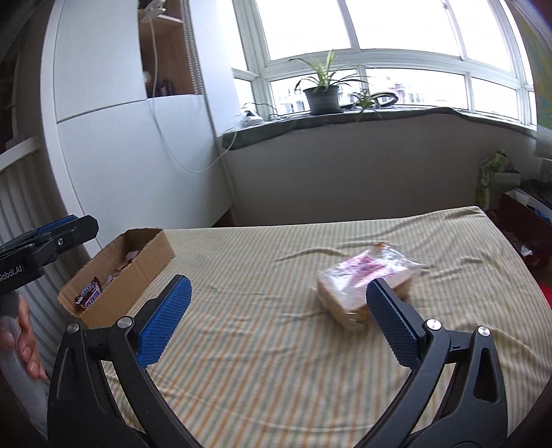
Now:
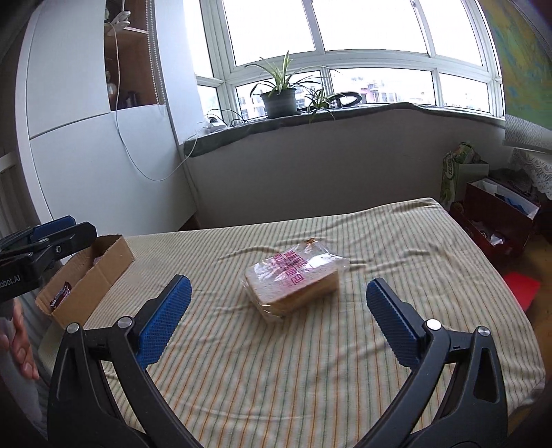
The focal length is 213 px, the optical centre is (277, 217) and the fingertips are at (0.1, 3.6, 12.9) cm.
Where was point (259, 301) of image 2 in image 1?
[341, 308]
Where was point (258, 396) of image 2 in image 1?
[340, 408]
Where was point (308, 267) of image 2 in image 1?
[386, 272]
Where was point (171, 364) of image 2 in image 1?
[236, 379]
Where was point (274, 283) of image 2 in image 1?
[353, 289]
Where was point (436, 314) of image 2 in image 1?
[492, 319]
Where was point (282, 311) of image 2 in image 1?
[363, 318]
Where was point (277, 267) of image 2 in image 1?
[354, 272]
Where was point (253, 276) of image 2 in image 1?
[327, 281]
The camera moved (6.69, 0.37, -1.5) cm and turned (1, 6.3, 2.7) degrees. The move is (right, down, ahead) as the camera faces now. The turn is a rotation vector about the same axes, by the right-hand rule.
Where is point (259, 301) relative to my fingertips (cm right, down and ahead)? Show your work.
Match in image 1: (341, 308)
Lens distortion: too large to triangulate
Depth: about 21.5 cm
Right of the camera: about -1.9 cm
Down from the camera: about 8.9 cm
Offset = (right, down, depth) - fingertips = (-1.9, 8.9, 21.5) - (0.1, 3.6, 12.9) = (-2.0, 5.3, 8.6) cm
Between the fingers? no
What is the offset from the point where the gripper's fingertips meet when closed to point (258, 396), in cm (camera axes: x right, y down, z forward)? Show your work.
Match in image 1: (340, 408)
Lens distortion: too large to triangulate
Depth: about 14.0 cm
Right of the camera: about -1.7 cm
Down from the camera: about 16.1 cm
Offset = (right, down, depth) - fingertips = (-1.7, 16.1, 14.0) - (0.1, 3.6, 12.9) = (-1.8, 12.5, 1.1) cm
Between the fingers? no
